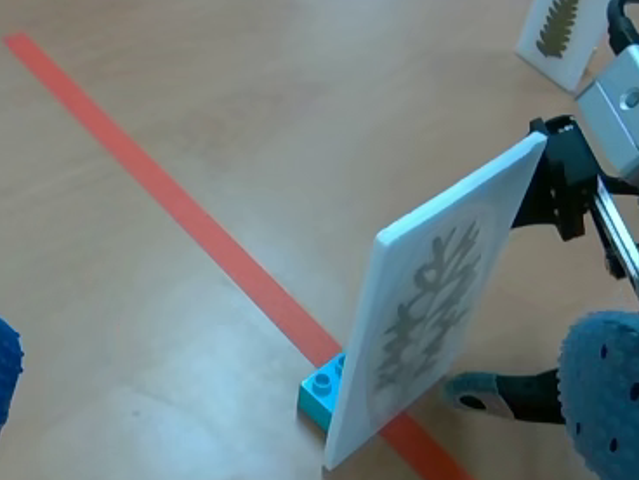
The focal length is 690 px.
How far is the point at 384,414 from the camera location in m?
0.321

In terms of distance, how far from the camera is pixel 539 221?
0.316 meters

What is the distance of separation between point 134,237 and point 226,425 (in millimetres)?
134

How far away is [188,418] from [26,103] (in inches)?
10.78

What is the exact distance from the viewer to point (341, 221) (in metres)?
0.425

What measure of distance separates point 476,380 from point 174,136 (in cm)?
26.1

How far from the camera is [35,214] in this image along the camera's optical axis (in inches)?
15.72

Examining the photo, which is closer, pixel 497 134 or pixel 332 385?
pixel 332 385

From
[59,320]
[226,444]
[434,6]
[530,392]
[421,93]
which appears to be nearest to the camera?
[530,392]

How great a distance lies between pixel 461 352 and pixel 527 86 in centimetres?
26.1

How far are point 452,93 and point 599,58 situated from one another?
0.441 ft

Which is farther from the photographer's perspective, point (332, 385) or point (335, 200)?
point (335, 200)

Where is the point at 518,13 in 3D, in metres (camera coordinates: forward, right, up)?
(0.621, 0.166, 0.190)

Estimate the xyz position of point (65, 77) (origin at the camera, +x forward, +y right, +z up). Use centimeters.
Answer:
(49.3, -18.5, 11.9)

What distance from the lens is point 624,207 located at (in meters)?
0.458

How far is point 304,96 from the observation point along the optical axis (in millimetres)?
507

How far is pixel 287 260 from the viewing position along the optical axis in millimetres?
398

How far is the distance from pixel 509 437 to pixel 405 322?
0.364ft

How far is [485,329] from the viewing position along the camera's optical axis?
381 millimetres

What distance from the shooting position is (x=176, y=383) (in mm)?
333

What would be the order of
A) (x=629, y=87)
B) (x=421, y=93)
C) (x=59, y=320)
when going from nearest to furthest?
1. (x=629, y=87)
2. (x=59, y=320)
3. (x=421, y=93)

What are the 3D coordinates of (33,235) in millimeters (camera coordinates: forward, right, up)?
(388, -168, 3)

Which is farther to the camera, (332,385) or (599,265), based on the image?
(599,265)
